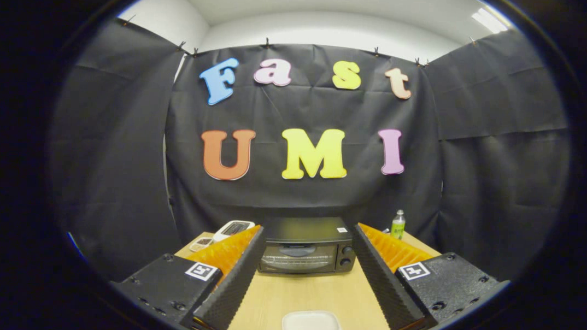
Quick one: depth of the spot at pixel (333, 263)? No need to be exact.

roughly 0.49 m

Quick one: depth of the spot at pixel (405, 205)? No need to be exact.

roughly 0.92 m

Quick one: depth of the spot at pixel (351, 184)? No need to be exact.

roughly 0.92 m

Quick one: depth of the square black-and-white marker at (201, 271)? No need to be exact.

roughly 0.07 m

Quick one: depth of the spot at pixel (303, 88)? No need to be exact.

roughly 1.01 m

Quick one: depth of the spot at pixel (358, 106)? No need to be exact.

roughly 1.01 m

